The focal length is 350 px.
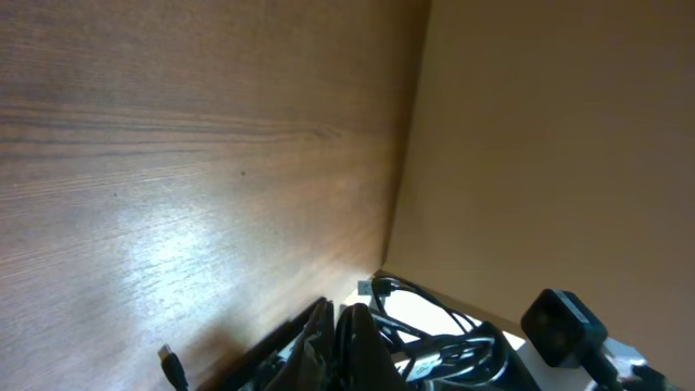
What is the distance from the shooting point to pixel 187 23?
0.979 feet

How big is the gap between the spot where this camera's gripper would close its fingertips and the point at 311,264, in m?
0.521

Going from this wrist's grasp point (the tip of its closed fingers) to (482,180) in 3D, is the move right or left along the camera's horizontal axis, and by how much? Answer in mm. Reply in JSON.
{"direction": "right", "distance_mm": 325}

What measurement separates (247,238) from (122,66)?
0.774 ft

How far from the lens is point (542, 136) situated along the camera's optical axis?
77.5 cm

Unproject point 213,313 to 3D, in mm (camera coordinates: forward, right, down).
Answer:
(419, -161, 140)

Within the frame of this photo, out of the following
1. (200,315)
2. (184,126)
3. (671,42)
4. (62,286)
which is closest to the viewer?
(62,286)

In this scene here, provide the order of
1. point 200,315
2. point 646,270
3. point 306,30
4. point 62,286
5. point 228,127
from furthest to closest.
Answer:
point 646,270 > point 306,30 > point 200,315 > point 228,127 > point 62,286

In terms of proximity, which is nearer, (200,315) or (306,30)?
(200,315)

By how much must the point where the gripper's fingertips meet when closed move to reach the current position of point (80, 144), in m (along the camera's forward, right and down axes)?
(0.156, -0.191, -0.070)

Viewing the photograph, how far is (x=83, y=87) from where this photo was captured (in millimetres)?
243

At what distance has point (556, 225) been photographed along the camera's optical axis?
2.610 feet

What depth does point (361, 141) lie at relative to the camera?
660 millimetres

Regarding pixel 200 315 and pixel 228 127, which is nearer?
pixel 228 127

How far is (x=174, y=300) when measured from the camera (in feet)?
1.184

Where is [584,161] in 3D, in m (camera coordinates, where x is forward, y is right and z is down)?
(0.748, 0.506, -0.075)

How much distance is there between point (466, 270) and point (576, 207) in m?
0.294

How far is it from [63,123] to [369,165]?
0.537 m

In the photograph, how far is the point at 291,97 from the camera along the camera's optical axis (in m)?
0.446

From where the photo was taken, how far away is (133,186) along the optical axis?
0.293 meters

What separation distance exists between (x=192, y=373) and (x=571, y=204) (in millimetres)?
791

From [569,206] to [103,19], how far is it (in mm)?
862

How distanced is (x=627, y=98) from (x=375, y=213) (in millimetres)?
561

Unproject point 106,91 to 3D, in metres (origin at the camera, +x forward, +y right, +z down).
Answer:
(0.257, -0.178, -0.077)

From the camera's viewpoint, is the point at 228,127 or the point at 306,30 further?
the point at 306,30

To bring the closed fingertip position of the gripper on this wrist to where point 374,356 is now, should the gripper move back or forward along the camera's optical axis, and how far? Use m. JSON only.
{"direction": "back", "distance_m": 0.030}

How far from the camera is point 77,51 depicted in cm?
23.5
